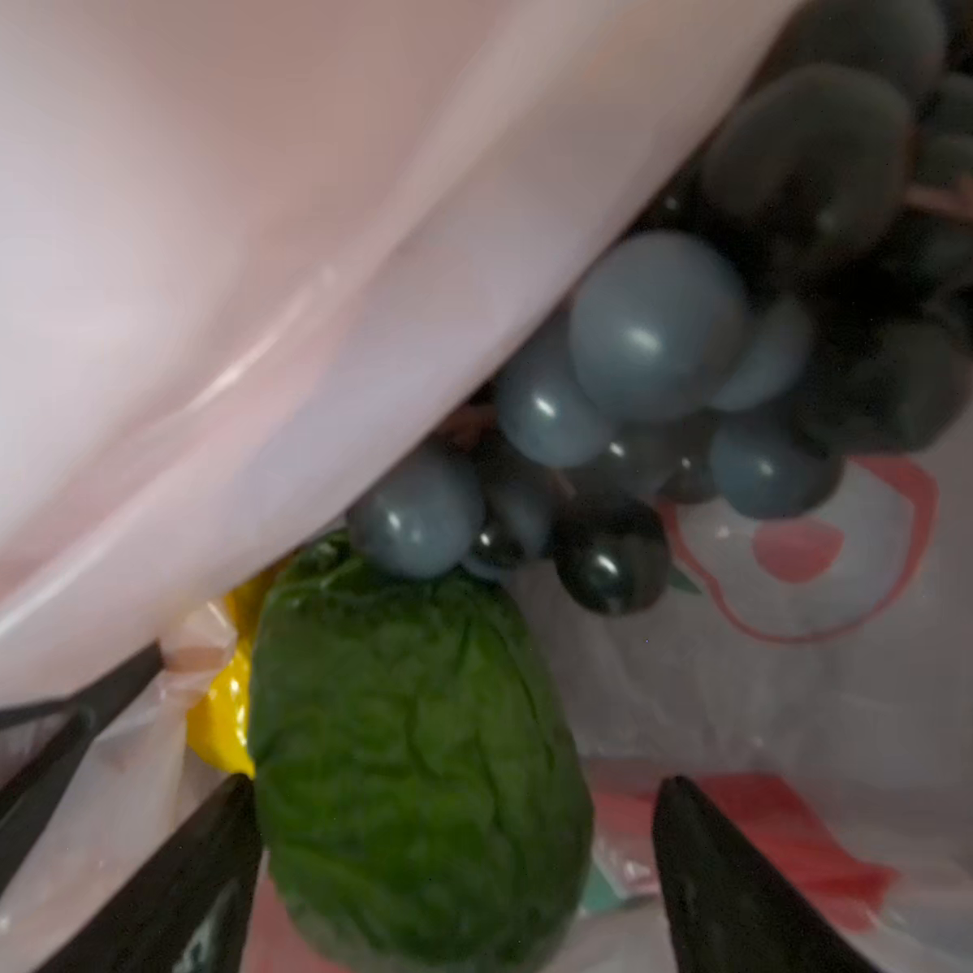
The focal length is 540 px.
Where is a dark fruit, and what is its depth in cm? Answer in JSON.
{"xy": [610, 536], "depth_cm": 7.6}
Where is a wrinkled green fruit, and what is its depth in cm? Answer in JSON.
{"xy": [421, 786], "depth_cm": 7.2}
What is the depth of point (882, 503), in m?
0.11
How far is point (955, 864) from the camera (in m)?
0.11
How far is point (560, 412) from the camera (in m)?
0.07
